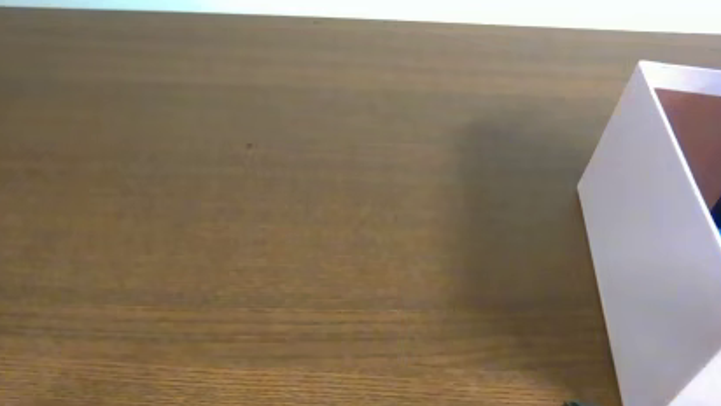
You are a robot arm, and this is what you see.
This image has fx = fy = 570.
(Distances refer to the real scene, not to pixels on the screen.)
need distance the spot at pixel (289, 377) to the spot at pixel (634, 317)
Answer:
I'd say 16.6 cm.
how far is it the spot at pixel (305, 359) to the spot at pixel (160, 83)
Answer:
Just about 29.7 cm.
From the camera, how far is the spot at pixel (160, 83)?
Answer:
I'd estimate 46.5 cm.
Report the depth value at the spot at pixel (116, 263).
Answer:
Around 30.7 cm.
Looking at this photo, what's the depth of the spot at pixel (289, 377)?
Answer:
Roughly 26.5 cm from the viewpoint.
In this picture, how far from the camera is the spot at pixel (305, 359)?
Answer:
It's 27.4 cm away.
